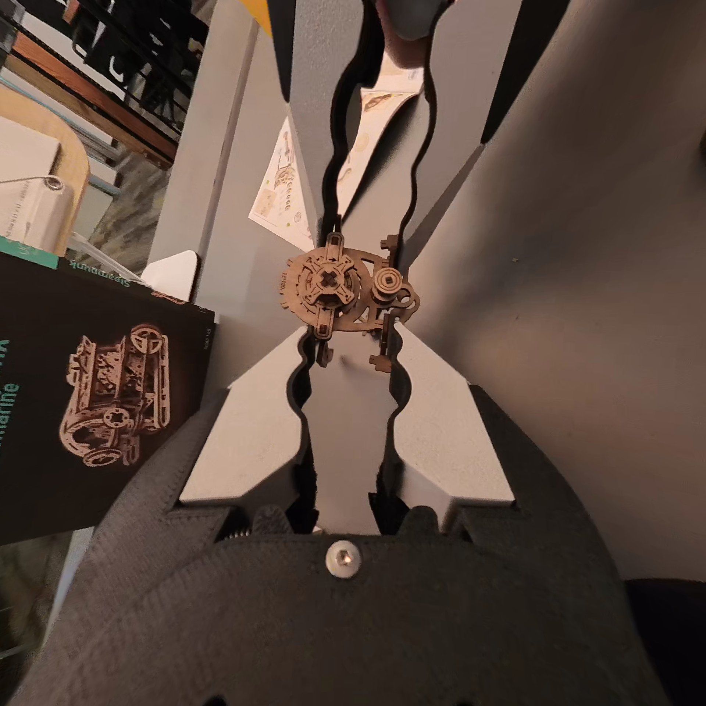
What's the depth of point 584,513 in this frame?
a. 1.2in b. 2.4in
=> b
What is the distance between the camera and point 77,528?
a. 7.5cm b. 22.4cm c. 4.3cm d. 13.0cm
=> b
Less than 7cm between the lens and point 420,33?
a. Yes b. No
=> b
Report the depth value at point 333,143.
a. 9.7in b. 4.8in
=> b
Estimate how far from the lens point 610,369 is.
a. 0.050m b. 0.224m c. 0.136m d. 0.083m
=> c
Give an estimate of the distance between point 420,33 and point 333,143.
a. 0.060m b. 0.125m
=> a
